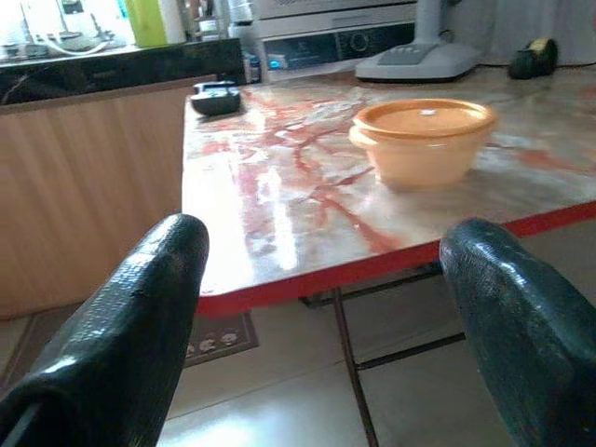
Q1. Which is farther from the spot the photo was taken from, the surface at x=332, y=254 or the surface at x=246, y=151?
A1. the surface at x=246, y=151

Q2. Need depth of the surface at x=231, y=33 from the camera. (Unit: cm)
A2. 123 cm

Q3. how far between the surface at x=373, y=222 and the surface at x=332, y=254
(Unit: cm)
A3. 6 cm

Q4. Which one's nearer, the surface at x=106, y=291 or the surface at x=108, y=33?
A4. the surface at x=106, y=291

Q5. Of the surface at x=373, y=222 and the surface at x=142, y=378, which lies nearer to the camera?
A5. the surface at x=142, y=378

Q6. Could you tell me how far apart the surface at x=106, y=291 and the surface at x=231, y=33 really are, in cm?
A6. 134 cm

